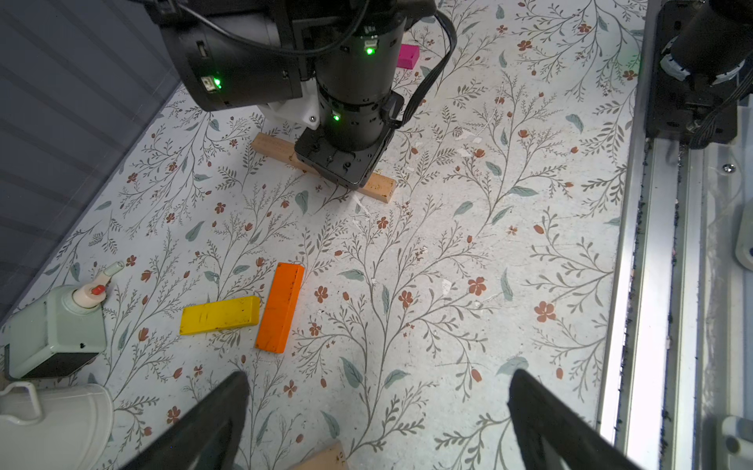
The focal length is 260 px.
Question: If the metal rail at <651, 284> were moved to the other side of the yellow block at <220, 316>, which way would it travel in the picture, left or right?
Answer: left

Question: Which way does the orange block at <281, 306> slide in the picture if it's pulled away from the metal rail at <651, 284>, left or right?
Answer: left

